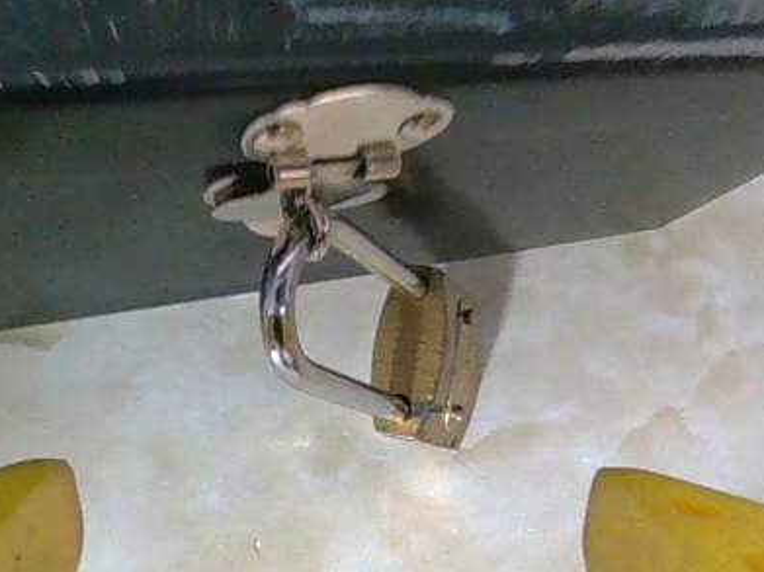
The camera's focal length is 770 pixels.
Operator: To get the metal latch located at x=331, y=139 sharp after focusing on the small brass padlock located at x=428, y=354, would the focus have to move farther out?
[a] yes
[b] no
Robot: [b] no
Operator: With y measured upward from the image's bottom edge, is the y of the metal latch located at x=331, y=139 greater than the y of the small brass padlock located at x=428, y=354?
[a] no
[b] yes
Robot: [b] yes
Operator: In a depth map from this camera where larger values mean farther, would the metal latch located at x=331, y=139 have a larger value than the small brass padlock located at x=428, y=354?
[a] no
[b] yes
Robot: [a] no
